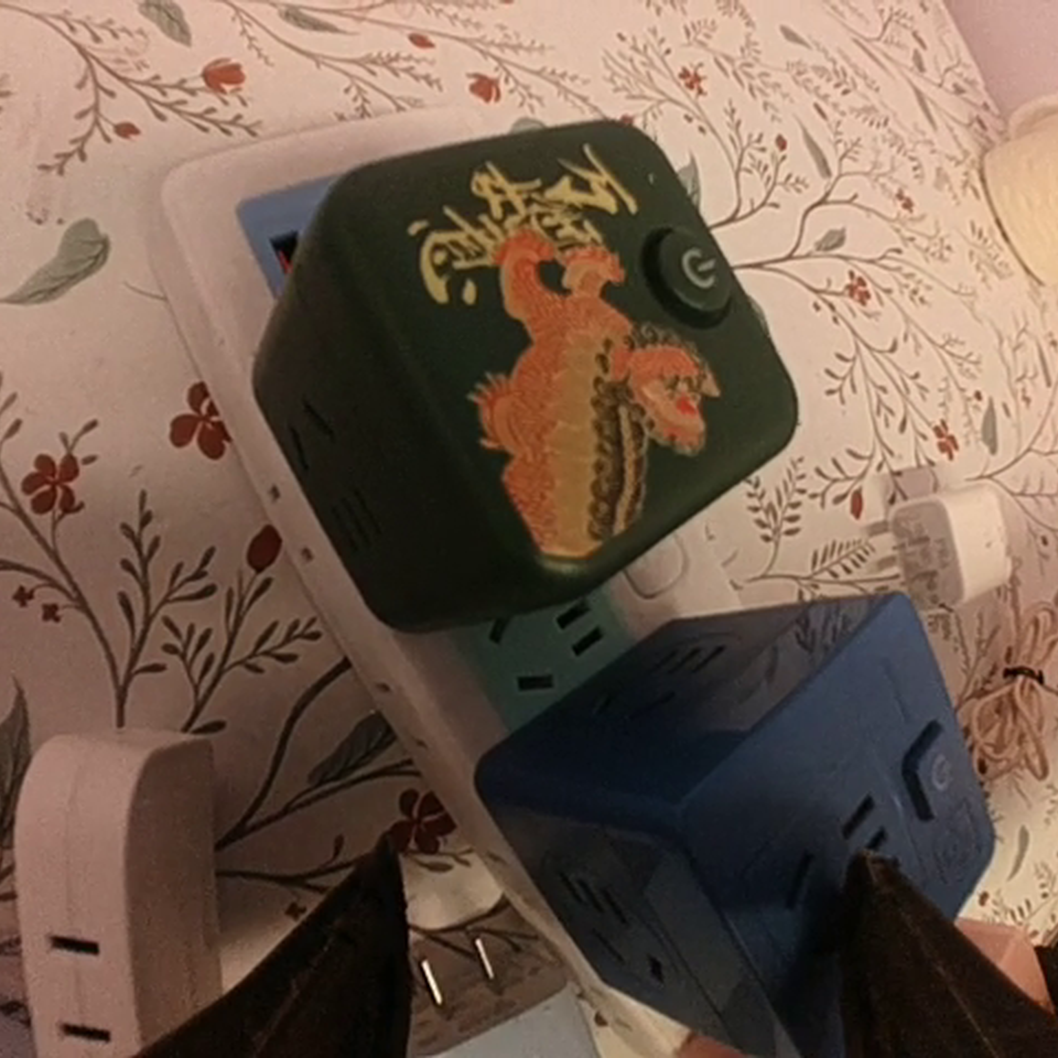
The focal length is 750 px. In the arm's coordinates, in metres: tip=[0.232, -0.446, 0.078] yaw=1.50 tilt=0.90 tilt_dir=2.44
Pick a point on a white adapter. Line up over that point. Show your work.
White adapter: at (953, 552)
Where the gripper would land: (624, 899)
Error right in the picture: about 0.171 m
Error up in the picture: about 0.074 m
Picture right, in the arm's axes = (cos(yaw), sin(yaw)) = (cos(1.50), sin(1.50)) = (0.071, 0.997)
Picture up, in the arm's axes = (-sin(yaw), cos(yaw)) = (-0.997, 0.071)
Move = error right * picture right + error up * picture up = 0.171 * (0.071, 0.997) + 0.074 * (-0.997, 0.071) = (-0.062, 0.176) m
Target = tip + move = (0.232, -0.446) + (-0.062, 0.176) = (0.170, -0.270) m
Distance to move = sqrt((-0.062)^2 + 0.176^2) = 0.187 m
Lined up to begin with (within 0.02 m)? 0.187 >= 0.02, so no
